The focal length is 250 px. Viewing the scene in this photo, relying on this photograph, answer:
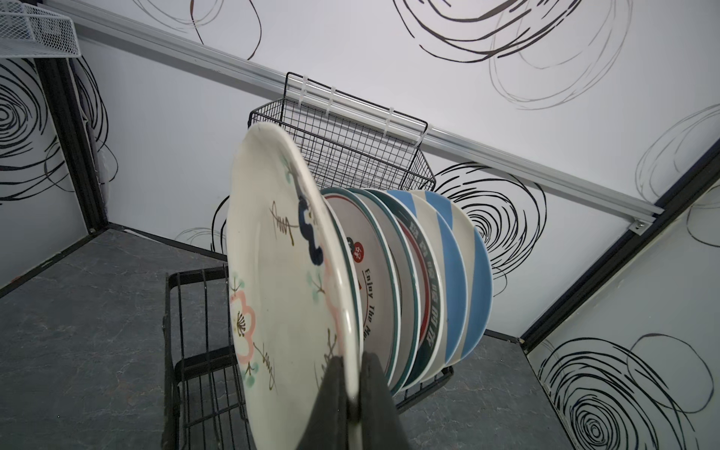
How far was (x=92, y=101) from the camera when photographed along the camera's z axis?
0.523 metres

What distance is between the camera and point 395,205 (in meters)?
0.225

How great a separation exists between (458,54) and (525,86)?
0.132 meters

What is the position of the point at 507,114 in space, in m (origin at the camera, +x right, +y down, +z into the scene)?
(0.288, -0.188, 0.464)

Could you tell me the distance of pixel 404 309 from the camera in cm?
19.5

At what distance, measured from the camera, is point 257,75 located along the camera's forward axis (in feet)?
1.432

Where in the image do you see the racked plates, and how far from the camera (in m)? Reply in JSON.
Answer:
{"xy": [428, 296], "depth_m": 0.202}

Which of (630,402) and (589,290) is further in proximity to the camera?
(589,290)

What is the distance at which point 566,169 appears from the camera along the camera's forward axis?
504 mm

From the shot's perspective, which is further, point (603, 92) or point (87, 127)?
point (87, 127)

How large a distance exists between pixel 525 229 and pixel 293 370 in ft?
2.025

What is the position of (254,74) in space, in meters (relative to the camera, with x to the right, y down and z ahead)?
(-0.168, -0.243, 0.436)

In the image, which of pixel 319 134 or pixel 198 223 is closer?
pixel 319 134

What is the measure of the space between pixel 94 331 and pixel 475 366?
767 millimetres

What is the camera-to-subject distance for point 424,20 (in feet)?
1.335

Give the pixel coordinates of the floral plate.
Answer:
[288,280]

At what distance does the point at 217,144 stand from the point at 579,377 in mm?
966

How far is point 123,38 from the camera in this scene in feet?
1.388

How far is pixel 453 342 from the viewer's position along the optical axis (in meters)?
0.218
